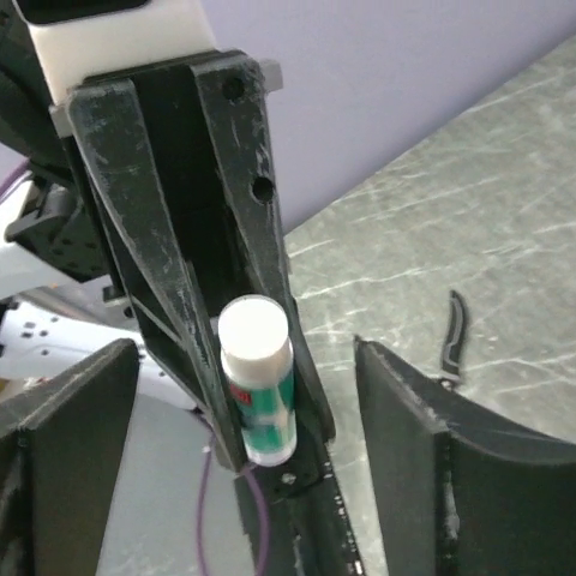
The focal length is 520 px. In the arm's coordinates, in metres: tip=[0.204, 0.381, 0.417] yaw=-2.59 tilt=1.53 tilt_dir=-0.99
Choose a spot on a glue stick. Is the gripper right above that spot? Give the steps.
Glue stick: at (257, 354)
Spot straight below the gripper: (556, 561)
Offset right in the picture ≈ 0.014 m (measured parallel to the ground, though from here the point appears left of the landing spot)
Offset up in the picture ≈ -0.012 m (measured parallel to the ground, though from here the point appears above the landing spot)
Picture right, in the arm's axes = (cos(yaw), sin(yaw)) = (cos(-2.59), sin(-2.59)) = (-0.852, -0.524)
Picture up, in the arm's axes = (-sin(yaw), cos(yaw)) = (0.524, -0.852)
Move = offset right × picture right + offset up × picture up = 0.014 × (-0.852, -0.524) + (-0.012) × (0.524, -0.852) = (-0.018, 0.003) m
Goal = tip + move = (0.204, 0.381) + (-0.018, 0.003) = (0.186, 0.384) m
Length of the move = √((-0.018)² + 0.003²) = 0.018 m
Lined up (within 0.02 m)? 0.018 < 0.02, so yes
